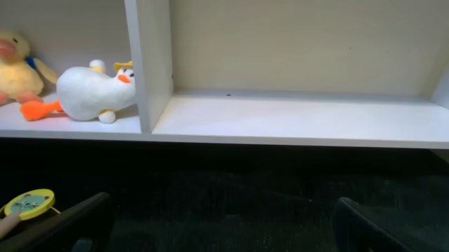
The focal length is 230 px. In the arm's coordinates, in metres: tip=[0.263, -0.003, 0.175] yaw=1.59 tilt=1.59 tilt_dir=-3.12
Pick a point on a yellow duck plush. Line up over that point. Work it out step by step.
Yellow duck plush: pixel (21, 81)
Spot straight below the gripper: below the image
Error right in the image ≈ -0.339 m
Error up in the image ≈ 0.292 m
Image right, in the arm's axes = (cos(yaw), sin(yaw)) = (cos(1.59), sin(1.59)) = (-0.019, 1.000)
Image up, in the arm's axes = (-sin(yaw), cos(yaw)) = (-1.000, -0.019)
Move = error right × image right + error up × image up = -0.339 × (-0.019, 1.000) + 0.292 × (-1.000, -0.019) = (-0.286, -0.345) m
Target = tip + move = (0.263, -0.003) + (-0.286, -0.345) = (-0.023, -0.348) m
Length of the move = √((-0.286)² + (-0.345)²) = 0.448 m
Lined up already (within 0.02 m)? 0.448 ≥ 0.02, so no
